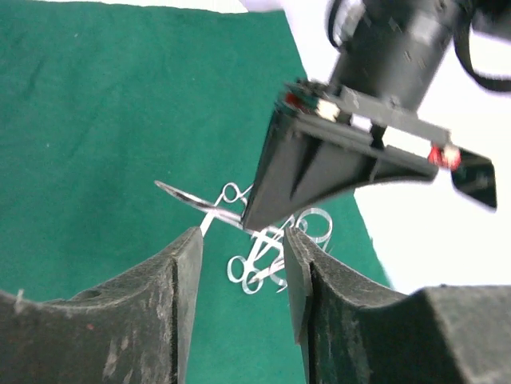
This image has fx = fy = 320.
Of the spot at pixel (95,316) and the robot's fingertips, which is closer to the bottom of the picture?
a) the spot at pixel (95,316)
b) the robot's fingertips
a
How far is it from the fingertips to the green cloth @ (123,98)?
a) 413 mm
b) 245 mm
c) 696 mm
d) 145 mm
b
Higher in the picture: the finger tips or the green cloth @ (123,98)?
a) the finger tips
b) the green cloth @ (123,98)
b
